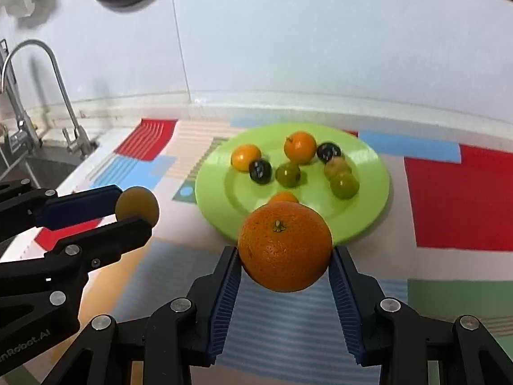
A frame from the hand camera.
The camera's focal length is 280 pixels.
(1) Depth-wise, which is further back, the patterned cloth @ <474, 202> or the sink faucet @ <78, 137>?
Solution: sink faucet
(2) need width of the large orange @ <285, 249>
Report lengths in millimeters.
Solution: 38
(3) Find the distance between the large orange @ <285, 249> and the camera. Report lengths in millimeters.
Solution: 102
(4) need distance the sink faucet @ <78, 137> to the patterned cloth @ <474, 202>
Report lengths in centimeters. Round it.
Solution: 65
